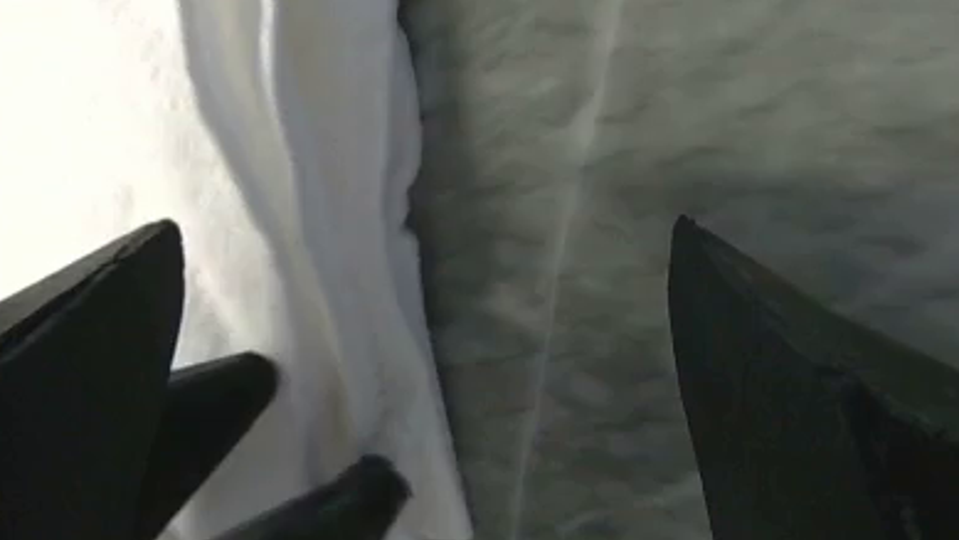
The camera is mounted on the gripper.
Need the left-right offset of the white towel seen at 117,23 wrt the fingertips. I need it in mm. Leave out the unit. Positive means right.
-77
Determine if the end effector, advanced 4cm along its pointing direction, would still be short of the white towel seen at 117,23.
Yes
